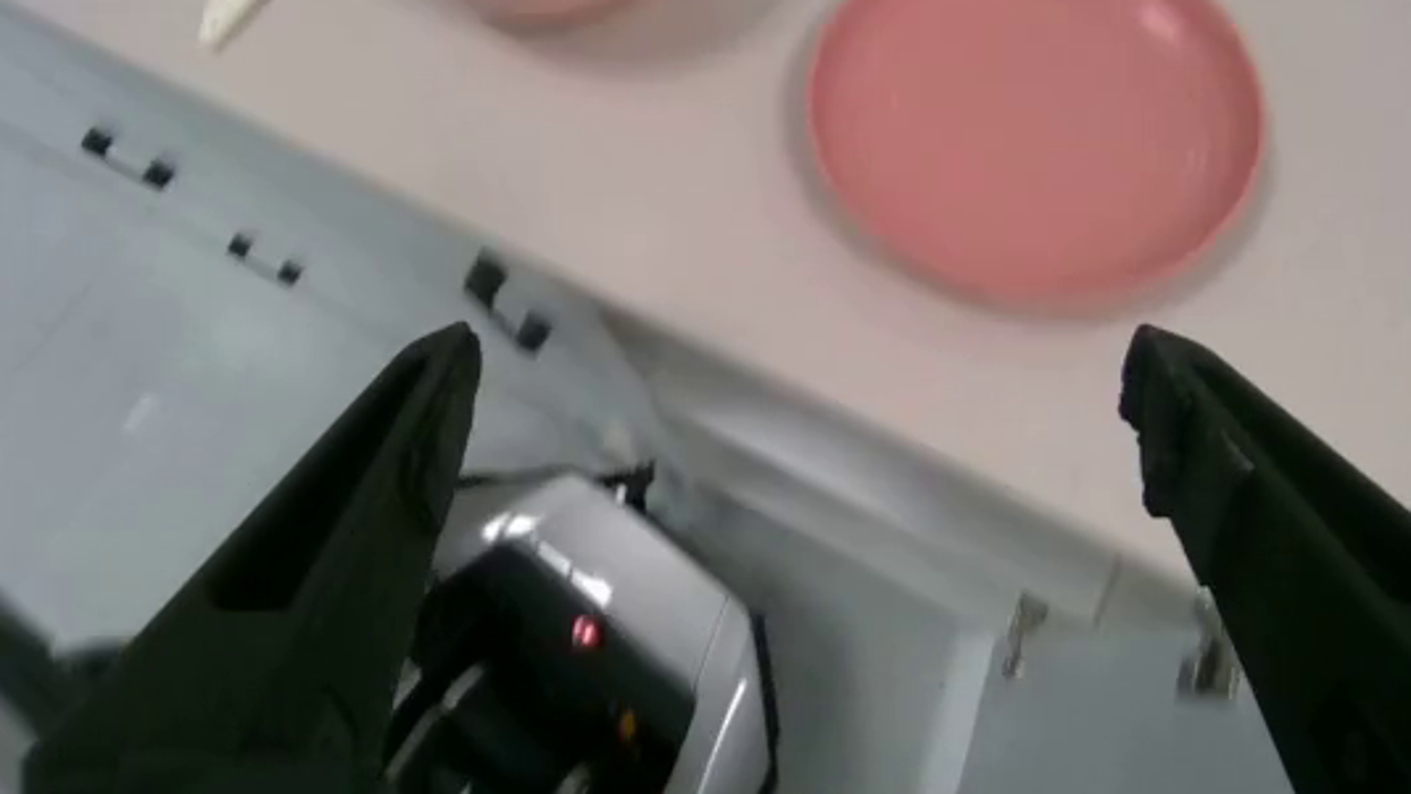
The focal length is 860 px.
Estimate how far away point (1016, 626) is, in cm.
80.7
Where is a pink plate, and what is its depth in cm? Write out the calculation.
Position in the image: (1035, 96)
Edges: (810, 116), (1261, 116)
Size in the image = 1261 − 810 = 451 px
Physical size ≈ 16.7 cm
Distance = focal length × physical size ÷ size in the image = 860 × 16.7 ÷ 451 = 31.8 cm
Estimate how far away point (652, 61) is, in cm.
37.1
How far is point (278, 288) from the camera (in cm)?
121.5
